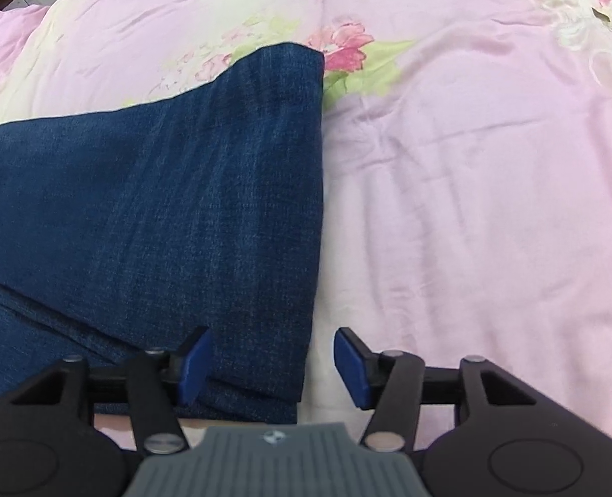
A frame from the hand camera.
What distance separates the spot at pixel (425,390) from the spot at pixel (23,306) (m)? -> About 0.271 meters, straight-line.
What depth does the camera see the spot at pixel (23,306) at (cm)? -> The camera is 21.8 centimeters from the spot at pixel (23,306).
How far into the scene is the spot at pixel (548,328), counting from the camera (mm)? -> It's about 149 millimeters away.
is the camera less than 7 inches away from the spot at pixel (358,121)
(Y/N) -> N.
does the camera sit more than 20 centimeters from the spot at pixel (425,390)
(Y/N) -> N.
